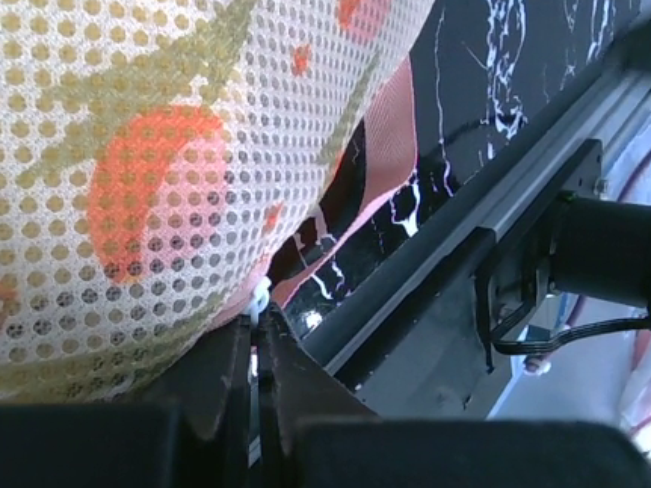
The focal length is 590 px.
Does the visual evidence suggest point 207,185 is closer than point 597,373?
Yes

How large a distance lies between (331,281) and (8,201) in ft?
0.539

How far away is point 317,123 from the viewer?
12.1 cm

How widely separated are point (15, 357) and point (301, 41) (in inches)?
2.95

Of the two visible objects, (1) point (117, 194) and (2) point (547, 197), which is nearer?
(1) point (117, 194)

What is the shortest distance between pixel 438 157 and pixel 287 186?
0.182 metres

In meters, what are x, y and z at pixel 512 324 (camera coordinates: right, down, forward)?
(0.111, 0.048, 0.366)

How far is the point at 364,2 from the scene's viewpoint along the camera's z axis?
13.1cm

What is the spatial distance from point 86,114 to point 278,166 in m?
0.039

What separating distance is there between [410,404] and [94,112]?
24.9cm

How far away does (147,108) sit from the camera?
3.32 inches

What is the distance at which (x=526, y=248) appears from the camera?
368mm

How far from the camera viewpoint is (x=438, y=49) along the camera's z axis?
0.264 metres

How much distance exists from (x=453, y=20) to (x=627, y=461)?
265 mm

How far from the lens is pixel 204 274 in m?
0.096

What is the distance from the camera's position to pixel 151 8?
0.083 metres

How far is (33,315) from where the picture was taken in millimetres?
77

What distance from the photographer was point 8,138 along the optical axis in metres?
0.071

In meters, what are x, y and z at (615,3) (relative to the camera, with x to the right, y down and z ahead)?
(0.216, -0.180, 0.460)

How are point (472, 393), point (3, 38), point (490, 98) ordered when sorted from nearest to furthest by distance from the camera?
point (3, 38) < point (490, 98) < point (472, 393)

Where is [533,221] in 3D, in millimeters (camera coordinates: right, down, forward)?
(126, -14, 373)

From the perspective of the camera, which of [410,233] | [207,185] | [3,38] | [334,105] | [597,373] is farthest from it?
[597,373]
